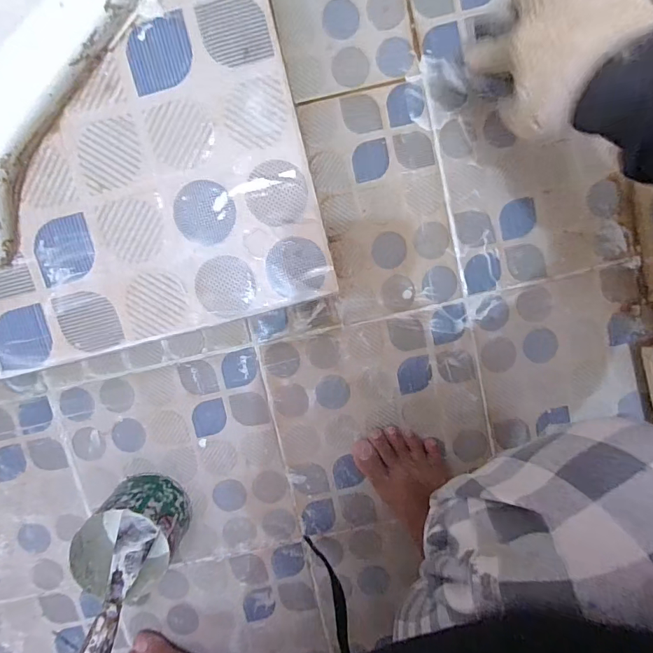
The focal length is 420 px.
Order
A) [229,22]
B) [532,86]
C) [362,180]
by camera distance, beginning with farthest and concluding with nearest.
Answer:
1. [362,180]
2. [532,86]
3. [229,22]

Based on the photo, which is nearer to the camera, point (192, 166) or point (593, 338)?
point (192, 166)

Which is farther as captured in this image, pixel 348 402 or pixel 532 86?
pixel 348 402

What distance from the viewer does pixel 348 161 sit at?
0.473 meters

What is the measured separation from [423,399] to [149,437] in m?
0.335

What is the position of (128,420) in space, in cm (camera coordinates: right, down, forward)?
(-24.2, 11.6, 49.2)

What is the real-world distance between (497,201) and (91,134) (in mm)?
405

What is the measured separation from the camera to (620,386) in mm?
502

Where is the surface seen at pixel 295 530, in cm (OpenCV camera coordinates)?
(-3.9, 25.5, 50.8)

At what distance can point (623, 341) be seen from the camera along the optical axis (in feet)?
1.637

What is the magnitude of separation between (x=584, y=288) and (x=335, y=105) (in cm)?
35.0

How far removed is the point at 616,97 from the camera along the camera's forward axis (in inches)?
11.02

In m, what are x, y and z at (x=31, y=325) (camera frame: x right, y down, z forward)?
(-0.206, 0.000, 0.281)

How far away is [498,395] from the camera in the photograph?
50.2 cm

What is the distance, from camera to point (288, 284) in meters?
0.287

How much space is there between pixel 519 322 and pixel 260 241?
347 millimetres

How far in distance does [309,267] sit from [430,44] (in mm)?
346

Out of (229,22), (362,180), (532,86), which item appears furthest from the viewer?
(362,180)

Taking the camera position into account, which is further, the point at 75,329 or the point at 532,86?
the point at 532,86

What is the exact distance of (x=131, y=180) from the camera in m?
0.267

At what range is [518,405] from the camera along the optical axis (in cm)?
50.3

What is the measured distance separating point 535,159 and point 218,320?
0.403 meters

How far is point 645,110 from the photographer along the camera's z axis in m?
0.265
